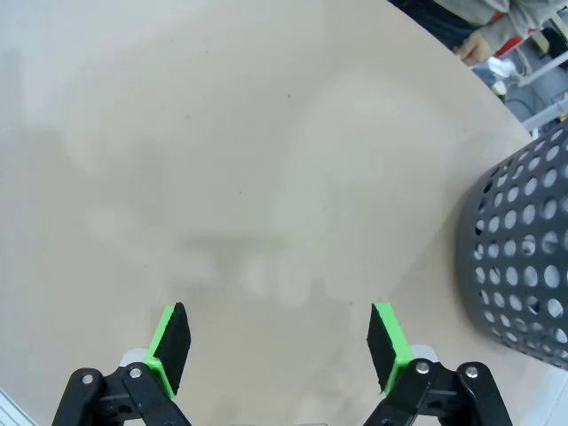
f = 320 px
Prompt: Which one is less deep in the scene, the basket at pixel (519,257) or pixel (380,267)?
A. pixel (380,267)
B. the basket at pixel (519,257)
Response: B

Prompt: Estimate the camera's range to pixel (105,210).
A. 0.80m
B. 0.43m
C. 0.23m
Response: C

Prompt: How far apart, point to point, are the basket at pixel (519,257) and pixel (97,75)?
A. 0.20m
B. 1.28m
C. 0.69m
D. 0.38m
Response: D

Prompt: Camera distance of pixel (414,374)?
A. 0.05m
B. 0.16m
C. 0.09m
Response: C

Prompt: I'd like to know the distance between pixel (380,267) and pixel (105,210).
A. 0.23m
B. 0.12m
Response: A

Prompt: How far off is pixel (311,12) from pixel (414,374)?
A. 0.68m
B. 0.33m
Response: B

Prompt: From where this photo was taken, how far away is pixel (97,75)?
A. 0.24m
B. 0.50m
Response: A

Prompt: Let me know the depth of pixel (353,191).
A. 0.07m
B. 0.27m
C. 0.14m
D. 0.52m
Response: B

